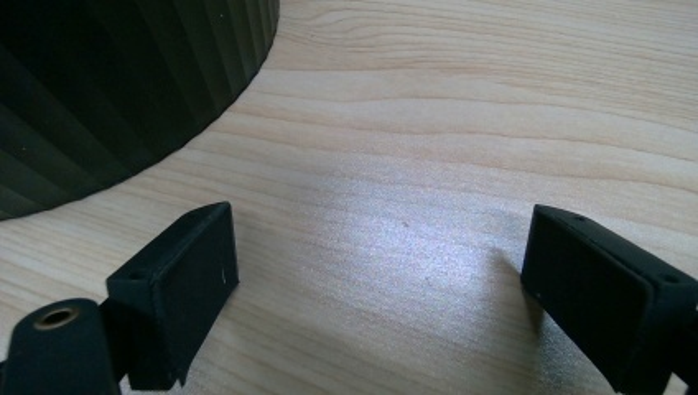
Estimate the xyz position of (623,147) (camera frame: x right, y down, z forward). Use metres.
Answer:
(0.095, -0.017, 0.123)

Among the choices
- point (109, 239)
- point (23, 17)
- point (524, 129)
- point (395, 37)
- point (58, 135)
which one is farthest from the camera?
point (395, 37)

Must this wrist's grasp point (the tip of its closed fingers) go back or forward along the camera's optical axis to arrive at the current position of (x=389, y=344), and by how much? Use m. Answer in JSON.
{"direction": "back", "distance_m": 0.020}

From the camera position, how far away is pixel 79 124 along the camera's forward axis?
0.085 m

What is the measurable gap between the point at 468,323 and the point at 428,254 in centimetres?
2.1

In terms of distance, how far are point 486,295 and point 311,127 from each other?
7.7 cm

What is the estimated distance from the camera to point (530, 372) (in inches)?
3.50

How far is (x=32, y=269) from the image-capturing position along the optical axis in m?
0.101

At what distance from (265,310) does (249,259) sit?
0.051 ft

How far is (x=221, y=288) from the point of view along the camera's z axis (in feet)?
0.262

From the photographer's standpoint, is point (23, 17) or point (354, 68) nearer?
point (23, 17)

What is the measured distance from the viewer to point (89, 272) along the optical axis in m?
0.100

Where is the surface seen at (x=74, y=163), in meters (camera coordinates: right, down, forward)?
(-0.072, -0.009, 0.094)

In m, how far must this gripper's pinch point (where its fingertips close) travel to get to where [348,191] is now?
0.012

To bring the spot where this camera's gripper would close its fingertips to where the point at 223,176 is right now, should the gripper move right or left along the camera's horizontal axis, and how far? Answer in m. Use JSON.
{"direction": "left", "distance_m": 0.049}

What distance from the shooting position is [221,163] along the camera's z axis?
0.387 ft

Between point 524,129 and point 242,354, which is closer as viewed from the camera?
point 242,354

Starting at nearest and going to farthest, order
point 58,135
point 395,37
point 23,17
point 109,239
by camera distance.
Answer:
1. point 23,17
2. point 58,135
3. point 109,239
4. point 395,37

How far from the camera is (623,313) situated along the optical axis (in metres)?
0.061

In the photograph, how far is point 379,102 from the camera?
13.1 centimetres

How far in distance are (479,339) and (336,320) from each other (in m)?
0.038

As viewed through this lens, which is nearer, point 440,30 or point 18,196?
point 18,196

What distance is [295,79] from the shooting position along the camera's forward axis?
13.6 cm

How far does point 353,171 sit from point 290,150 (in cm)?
2.3

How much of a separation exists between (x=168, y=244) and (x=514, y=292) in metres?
0.087

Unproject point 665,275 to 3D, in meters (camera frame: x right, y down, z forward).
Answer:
(0.051, 0.013, 0.057)

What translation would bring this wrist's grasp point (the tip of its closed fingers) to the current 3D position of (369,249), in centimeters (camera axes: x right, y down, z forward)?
(-0.3, 0.9, -0.8)
